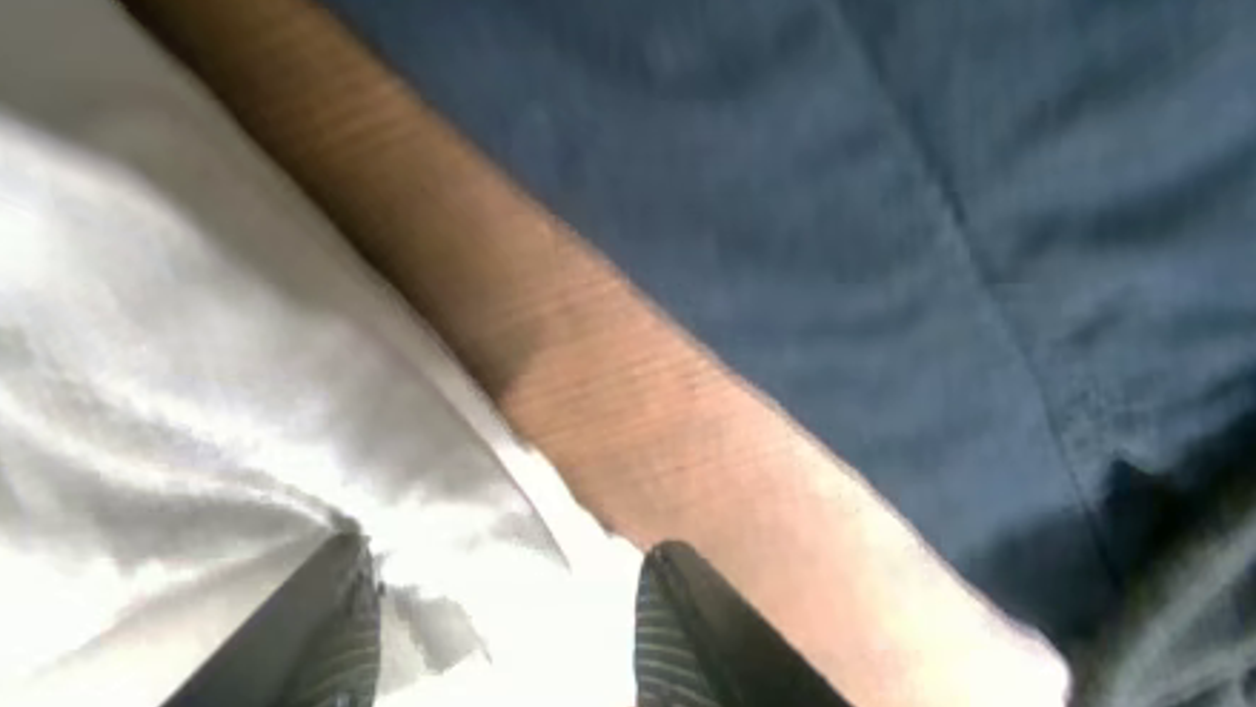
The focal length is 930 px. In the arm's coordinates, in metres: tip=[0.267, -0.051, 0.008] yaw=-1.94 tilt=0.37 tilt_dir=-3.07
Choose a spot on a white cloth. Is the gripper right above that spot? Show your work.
White cloth: pixel (18, 379)
Going straight down, the gripper lands at: (484, 477)
Error right in the picture ≈ -0.042 m
Error up in the picture ≈ 0.025 m
Picture right, in the arm's axes = (cos(yaw), sin(yaw)) = (cos(-1.94), sin(-1.94)) = (-0.361, -0.933)
Picture up, in the arm's axes = (-sin(yaw), cos(yaw)) = (0.933, -0.361)
Move = error right × picture right + error up × picture up = -0.042 × (-0.361, -0.933) + 0.025 × (0.933, -0.361) = (0.038, 0.030) m
New position = tip + move = (0.267, -0.051) + (0.038, 0.030) = (0.305, -0.021) m
Length of the move = √(0.038² + 0.030²) = 0.048 m
Lined up (within 0.02 m)? 0.048 ≥ 0.02, so no
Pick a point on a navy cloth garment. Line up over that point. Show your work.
Navy cloth garment: pixel (922, 21)
Going straight down, the gripper lands at: (484, 477)
Error right in the picture ≈ 0.030 m
Error up in the picture ≈ 0.059 m
Picture right, in the arm's axes = (cos(yaw), sin(yaw)) = (cos(-1.94), sin(-1.94)) = (-0.361, -0.933)
Picture up, in the arm's axes = (-sin(yaw), cos(yaw)) = (0.933, -0.361)
Move = error right × picture right + error up × picture up = 0.030 × (-0.361, -0.933) + 0.059 × (0.933, -0.361) = (0.044, -0.049) m
New position = tip + move = (0.267, -0.051) + (0.044, -0.049) = (0.311, -0.100) m
Length of the move = √(0.044² + (-0.049)²) = 0.066 m
Already lined up (within 0.02 m)? 0.066 ≥ 0.02, so no
